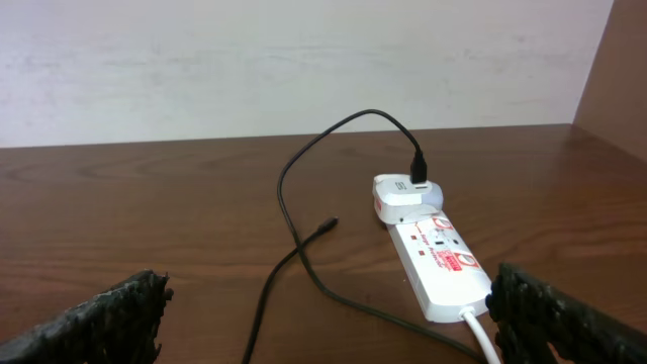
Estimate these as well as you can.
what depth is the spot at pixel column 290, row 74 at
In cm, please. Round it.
56 centimetres
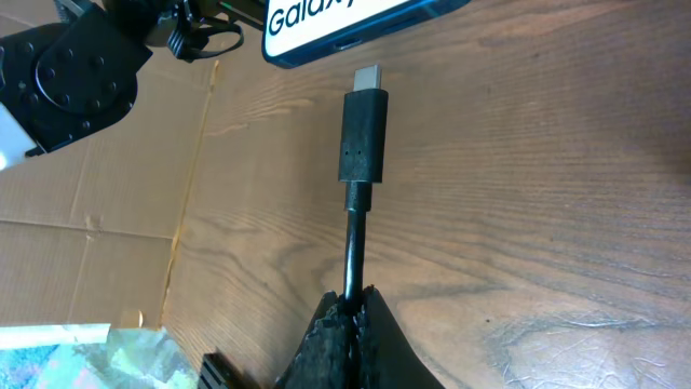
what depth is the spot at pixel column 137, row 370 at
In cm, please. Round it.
81 centimetres
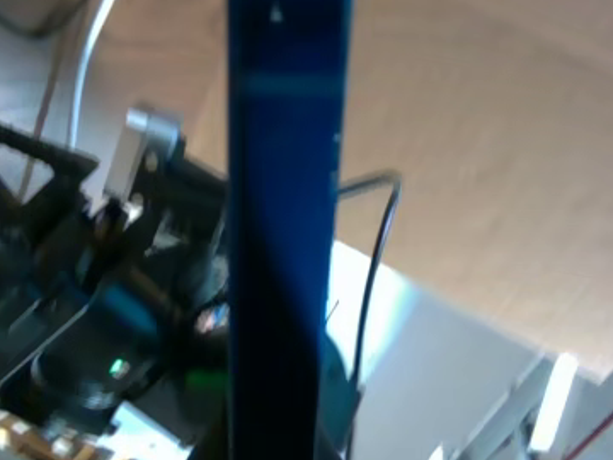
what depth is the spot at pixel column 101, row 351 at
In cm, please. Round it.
25 centimetres
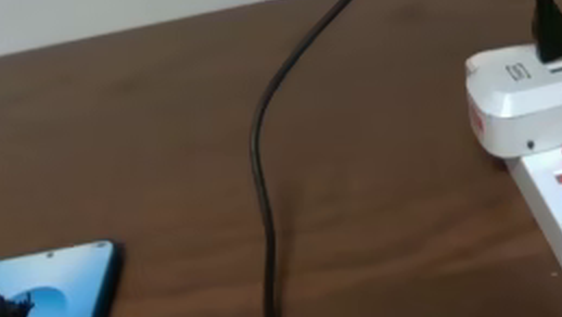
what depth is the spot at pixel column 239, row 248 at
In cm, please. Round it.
37 centimetres
